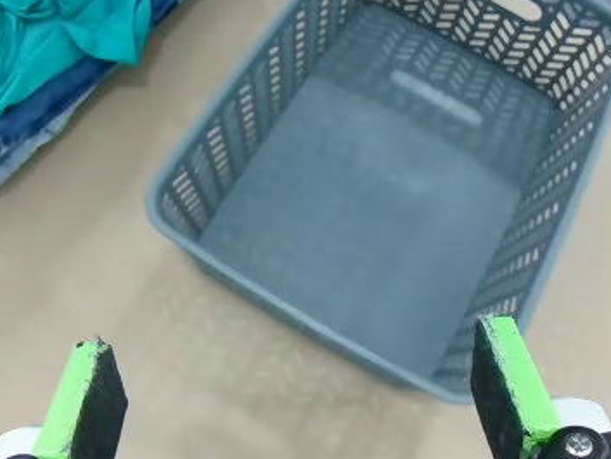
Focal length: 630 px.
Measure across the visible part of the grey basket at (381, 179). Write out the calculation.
Actual size: about 22.1 cm
Opposite edges: (253, 49), (566, 230)
Size in pixels = sqrt((566 - 253)^2 + (230 - 49)^2) = 362 px
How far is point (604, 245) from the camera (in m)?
0.492
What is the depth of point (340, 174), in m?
0.489
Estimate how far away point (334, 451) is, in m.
0.421
